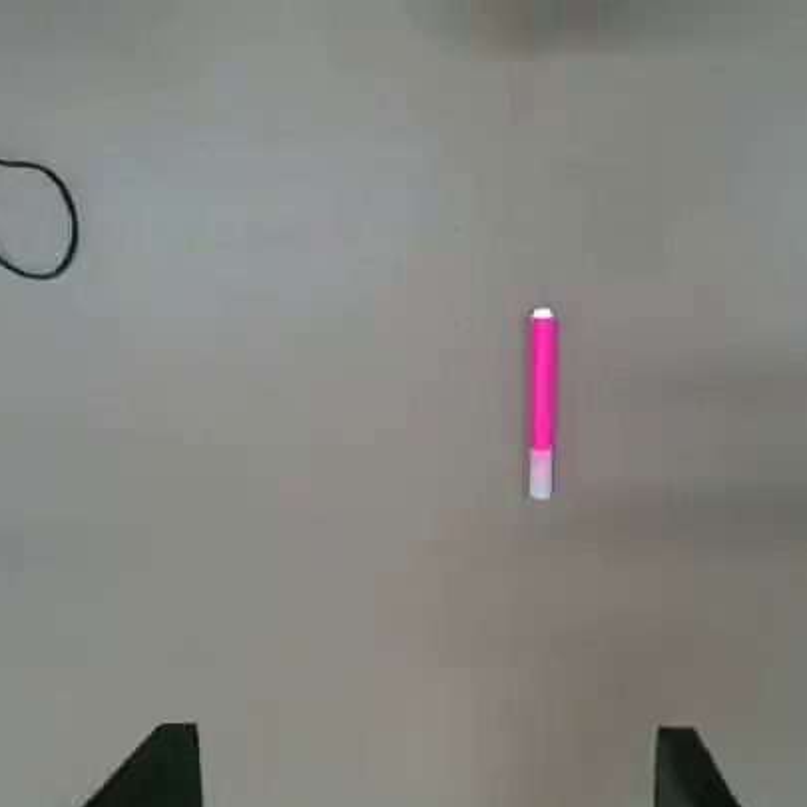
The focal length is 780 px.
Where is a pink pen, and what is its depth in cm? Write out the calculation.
Location: (542, 317)
Edges: (541, 499), (543, 307)
Apparent span = sqrt((543 - 541)**2 + (499 - 307)**2) = 192 px
Real span ~ 13.5 cm
Depth = focal length * real span / apparent span = 780 * 13.5 / 192 = 54.8 cm
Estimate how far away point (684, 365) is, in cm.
54.0
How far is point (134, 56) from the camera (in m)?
0.506
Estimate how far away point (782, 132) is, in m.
0.501
